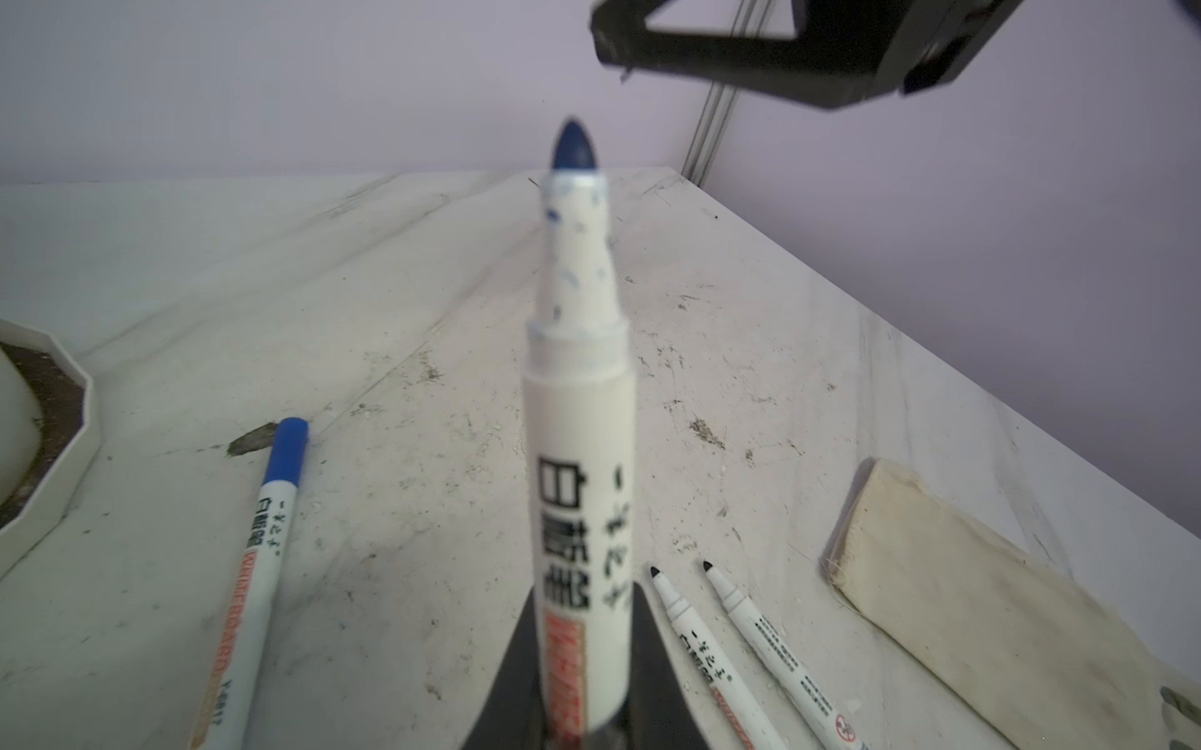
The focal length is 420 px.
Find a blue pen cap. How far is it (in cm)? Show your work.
Position in the image: (285, 459)
Edges: (281, 479), (294, 418)
Size in pixels = √((294 − 281)² + (479 − 418)²) = 62 px
Physical size ≈ 3.1 cm
Distance from the camera = focal length × physical size / size in pixels = 420 × 3.1 / 62 = 21.0 cm
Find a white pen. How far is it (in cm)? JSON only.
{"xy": [827, 722], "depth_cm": 18.2}
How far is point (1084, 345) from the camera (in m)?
0.420
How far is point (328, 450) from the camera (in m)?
0.218
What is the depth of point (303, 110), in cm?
35.9
